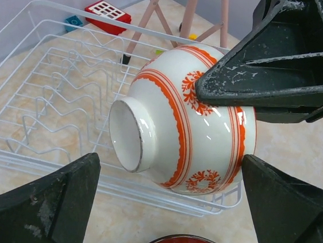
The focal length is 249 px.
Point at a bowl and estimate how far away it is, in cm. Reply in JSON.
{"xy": [180, 128], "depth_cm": 13.7}
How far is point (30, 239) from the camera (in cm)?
7.8
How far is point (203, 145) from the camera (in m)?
0.138
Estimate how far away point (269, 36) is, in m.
0.152
